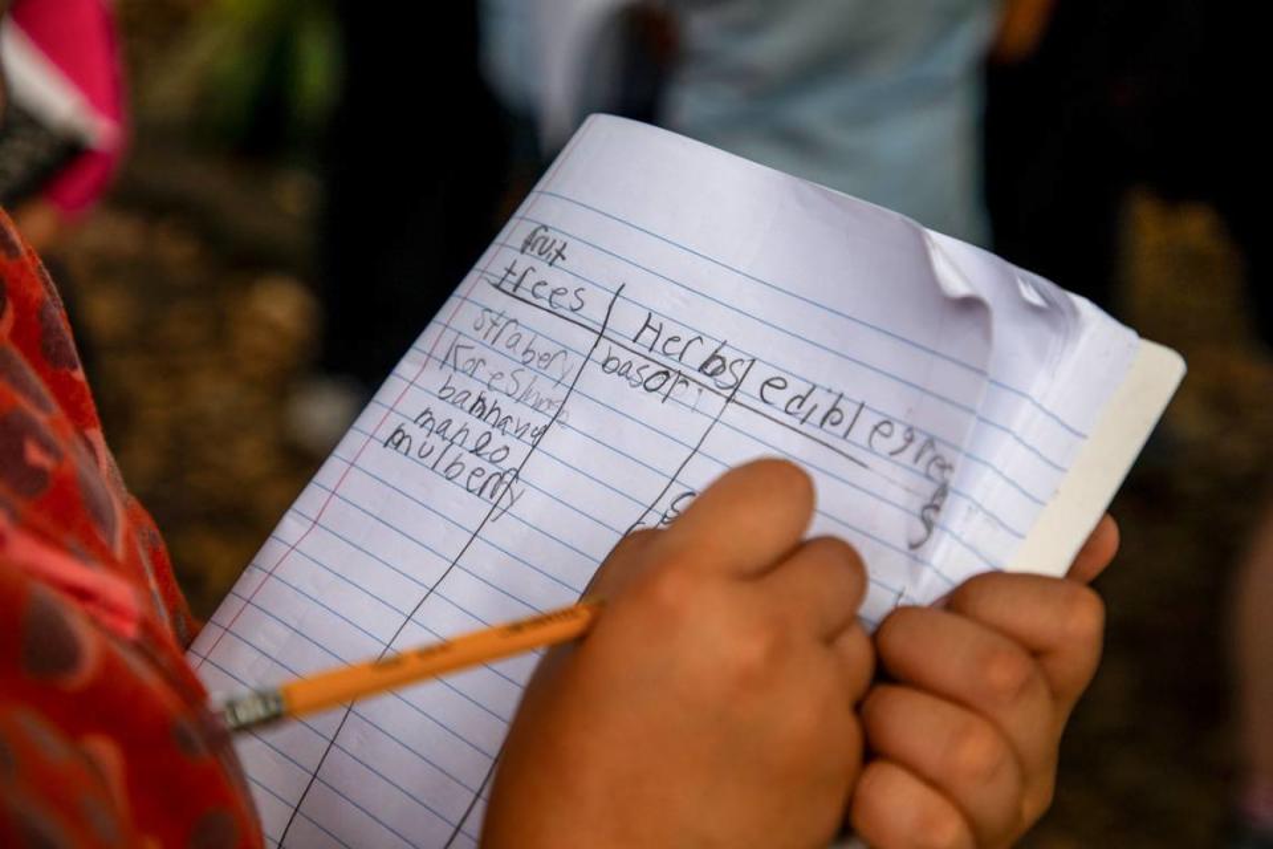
the yellow pencil at pixel [407, 667] width ... 7 millimeters
